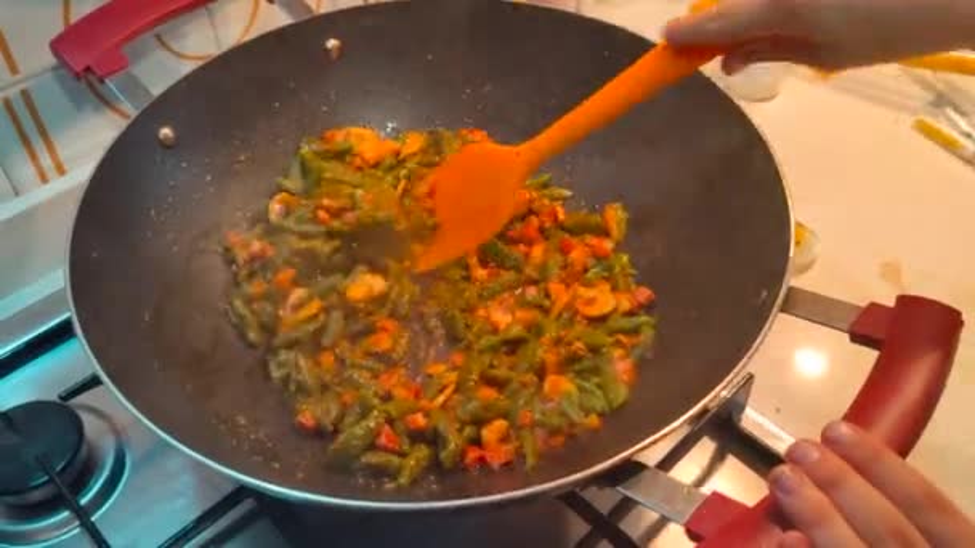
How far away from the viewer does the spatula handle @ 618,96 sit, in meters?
Somewhere near 0.715 m.
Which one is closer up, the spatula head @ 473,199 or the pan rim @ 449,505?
The pan rim, it seems.
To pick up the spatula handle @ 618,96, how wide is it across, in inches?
Just about 0.6 in.
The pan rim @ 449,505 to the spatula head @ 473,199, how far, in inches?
Best guess: 8.7 in.
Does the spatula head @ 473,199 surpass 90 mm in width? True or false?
False.
